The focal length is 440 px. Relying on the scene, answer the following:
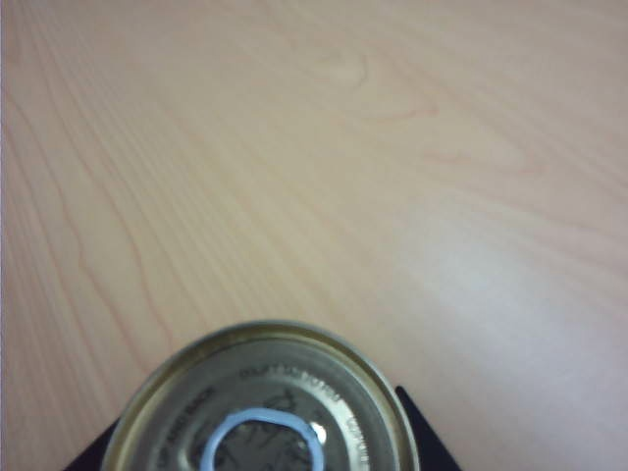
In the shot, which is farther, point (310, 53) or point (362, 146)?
point (310, 53)

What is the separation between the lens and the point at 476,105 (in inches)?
11.03

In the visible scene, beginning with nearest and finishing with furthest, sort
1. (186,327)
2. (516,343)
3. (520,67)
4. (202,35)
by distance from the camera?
(516,343)
(186,327)
(520,67)
(202,35)

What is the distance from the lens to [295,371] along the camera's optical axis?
0.286 ft

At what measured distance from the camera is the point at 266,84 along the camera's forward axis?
324mm

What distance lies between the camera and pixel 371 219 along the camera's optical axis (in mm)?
231

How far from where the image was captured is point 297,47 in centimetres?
35.2

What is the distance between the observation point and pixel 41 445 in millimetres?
175

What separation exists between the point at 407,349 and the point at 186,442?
0.388 feet

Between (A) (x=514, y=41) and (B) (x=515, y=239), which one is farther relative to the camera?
(A) (x=514, y=41)

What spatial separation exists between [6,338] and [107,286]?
0.049 meters

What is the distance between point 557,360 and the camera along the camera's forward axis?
174 mm

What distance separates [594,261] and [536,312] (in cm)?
4.0

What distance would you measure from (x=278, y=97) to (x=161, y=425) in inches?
10.29

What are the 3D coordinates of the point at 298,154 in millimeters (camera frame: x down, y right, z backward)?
(-48, -13, -270)

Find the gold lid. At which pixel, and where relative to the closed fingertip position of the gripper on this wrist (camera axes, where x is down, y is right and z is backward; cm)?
(262, 406), offset (-0.5, -0.2, 1.2)

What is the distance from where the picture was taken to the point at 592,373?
17.0cm

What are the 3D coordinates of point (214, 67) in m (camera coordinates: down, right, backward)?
(-0.129, -0.082, -0.347)
